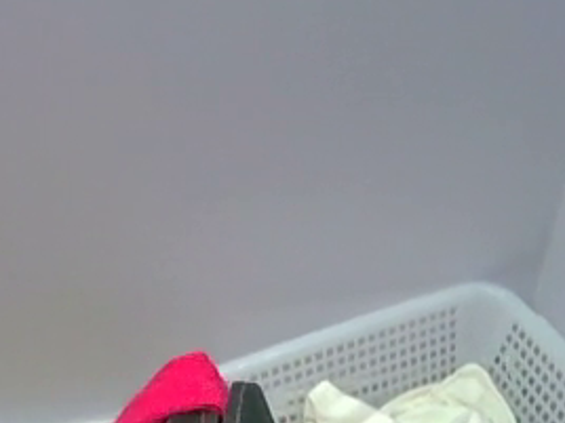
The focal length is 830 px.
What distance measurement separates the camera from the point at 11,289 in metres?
0.67

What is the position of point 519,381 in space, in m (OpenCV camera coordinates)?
(0.215, 0.156, 0.747)

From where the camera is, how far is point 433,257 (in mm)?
742

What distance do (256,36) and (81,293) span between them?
0.26 metres

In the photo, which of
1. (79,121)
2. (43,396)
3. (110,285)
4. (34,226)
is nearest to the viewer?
(79,121)

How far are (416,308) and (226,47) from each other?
12.19 inches

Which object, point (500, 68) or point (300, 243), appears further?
point (300, 243)

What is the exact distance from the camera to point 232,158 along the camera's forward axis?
2.076 ft

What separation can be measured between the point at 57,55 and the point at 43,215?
0.13 m

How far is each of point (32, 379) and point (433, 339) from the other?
37.1 cm

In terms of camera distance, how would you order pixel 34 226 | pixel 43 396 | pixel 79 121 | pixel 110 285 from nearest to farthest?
pixel 79 121, pixel 34 226, pixel 110 285, pixel 43 396

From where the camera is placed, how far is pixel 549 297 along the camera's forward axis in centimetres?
77.1

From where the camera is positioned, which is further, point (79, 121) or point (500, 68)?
point (500, 68)

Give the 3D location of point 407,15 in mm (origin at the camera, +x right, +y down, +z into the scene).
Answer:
(86, -134, 590)

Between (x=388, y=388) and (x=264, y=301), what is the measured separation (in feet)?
0.49

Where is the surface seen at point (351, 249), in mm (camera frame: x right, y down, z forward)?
(58, 34, 716)

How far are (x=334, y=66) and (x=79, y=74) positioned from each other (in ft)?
0.58

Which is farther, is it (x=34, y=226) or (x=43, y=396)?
(x=43, y=396)

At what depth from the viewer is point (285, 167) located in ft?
2.12

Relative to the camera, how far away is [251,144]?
62.8cm

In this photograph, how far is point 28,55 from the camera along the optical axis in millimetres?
550

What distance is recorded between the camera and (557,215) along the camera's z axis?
74.1 centimetres

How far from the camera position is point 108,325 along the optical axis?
0.71m
